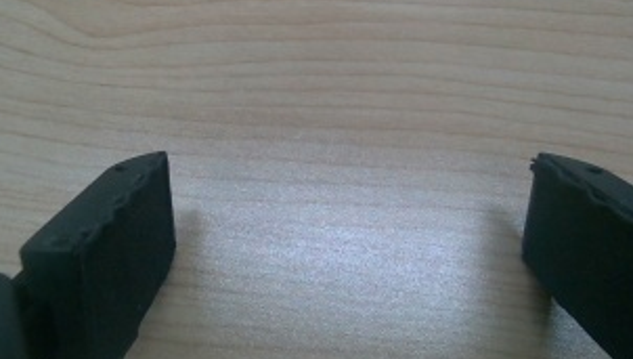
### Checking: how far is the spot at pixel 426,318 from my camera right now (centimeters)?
10.2

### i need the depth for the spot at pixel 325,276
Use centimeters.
10.5

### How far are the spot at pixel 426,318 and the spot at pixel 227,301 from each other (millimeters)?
44

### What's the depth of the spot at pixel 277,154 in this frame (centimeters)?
11.8

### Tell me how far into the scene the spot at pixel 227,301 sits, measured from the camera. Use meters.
0.102

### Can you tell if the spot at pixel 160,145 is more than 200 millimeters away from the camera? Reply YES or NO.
NO

